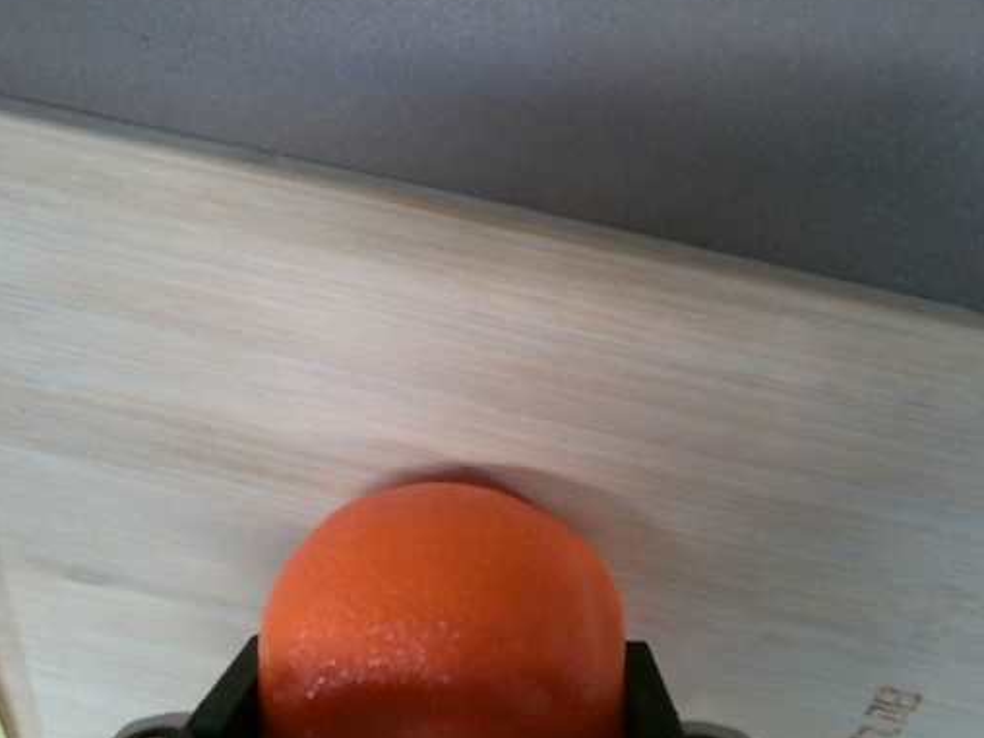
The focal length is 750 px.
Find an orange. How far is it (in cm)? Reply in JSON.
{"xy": [440, 647], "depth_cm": 12.1}
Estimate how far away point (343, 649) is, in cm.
12.2
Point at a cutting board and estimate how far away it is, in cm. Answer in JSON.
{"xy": [173, 347], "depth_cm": 15.5}
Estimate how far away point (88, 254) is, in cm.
14.9
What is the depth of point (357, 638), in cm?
12.2
